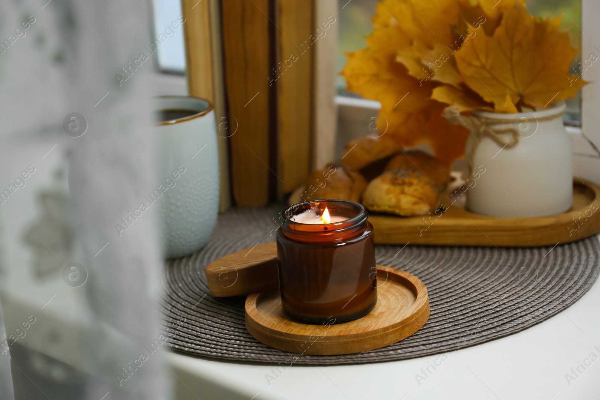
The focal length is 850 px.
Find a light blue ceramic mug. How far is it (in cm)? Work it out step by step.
Position in the image: (186, 174)
Endpoints: (185, 96), (187, 253)
Size in the image = sqrt((187 - 185)**2 + (253 - 96)**2) = 157 px
Real size ~ 13.0 cm
Distance from the camera = focal length * real size / size in the image = 850 * 13.0 / 157 = 70.4 cm
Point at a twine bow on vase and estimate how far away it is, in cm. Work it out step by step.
Position in the image: (482, 131)
Endpoints: (443, 114), (518, 142)
Size in the image = sqrt((518 - 443)**2 + (142 - 114)**2) = 80 px
Real size ~ 6.7 cm
Distance from the camera = focal length * real size / size in the image = 850 * 6.7 / 80 = 71.2 cm
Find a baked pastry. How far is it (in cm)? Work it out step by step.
Position in the image: (401, 193)
Endpoints: (363, 192), (438, 194)
Size in the image = sqrt((438 - 363)**2 + (194 - 192)**2) = 75 px
Real size ~ 6.4 cm
Distance from the camera = focal length * real size / size in the image = 850 * 6.4 / 75 = 72.5 cm
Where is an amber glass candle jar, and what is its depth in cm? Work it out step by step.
Position in the image: (327, 261)
Endpoints: (322, 200), (330, 321)
Size in the image = sqrt((330 - 322)**2 + (321 - 200)**2) = 121 px
Real size ~ 8.3 cm
Distance from the camera = focal length * real size / size in the image = 850 * 8.3 / 121 = 58.3 cm
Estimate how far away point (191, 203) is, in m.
0.70
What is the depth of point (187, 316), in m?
0.62
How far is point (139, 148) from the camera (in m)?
0.45
